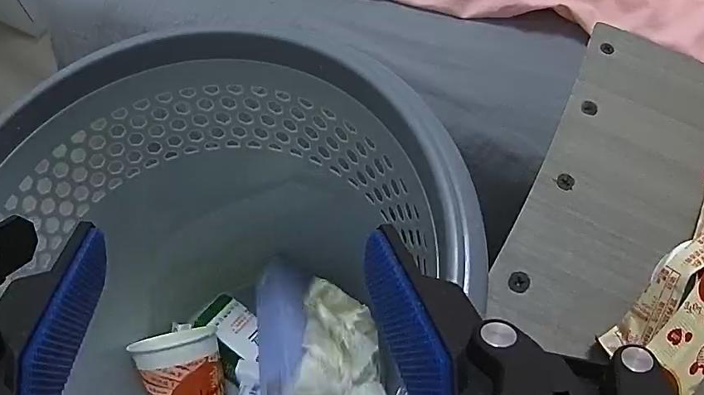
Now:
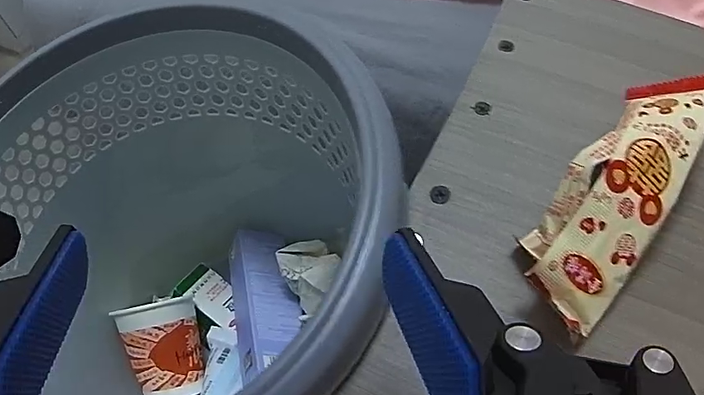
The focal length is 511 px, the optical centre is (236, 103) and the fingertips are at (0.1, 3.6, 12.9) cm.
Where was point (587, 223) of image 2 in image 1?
[675, 334]
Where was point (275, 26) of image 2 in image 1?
[331, 63]
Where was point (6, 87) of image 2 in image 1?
[34, 102]
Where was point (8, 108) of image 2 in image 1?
[38, 124]
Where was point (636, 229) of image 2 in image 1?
out of view
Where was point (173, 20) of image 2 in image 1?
[217, 47]
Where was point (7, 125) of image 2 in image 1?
[37, 141]
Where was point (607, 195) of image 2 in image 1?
[697, 306]
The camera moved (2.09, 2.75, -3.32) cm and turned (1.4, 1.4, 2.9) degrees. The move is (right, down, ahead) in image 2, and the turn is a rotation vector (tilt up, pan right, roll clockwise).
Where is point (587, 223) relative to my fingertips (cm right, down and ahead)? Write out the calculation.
In image 1: (675, 334)
Lens distortion: too large to triangulate
Depth ≈ 13.5 cm
Right of the camera ≈ 11.5 cm
Down from the camera ≈ 3.9 cm
Offset = (right, down, depth) − fingertips = (11.5, 3.9, 13.5) − (0.1, 3.6, 12.9) = (11.4, 0.3, 0.6) cm
Between the fingers? no
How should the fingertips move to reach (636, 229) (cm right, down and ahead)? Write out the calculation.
In image 1: out of view, so can't triangulate
Depth ≈ 12.8 cm
Right of the camera ≈ 13.4 cm
Down from the camera ≈ 4.2 cm
Offset = (right, down, depth) − fingertips = (13.4, 4.2, 12.8) − (0.1, 3.6, 12.9) = (13.3, 0.6, -0.1) cm
Between the fingers? no
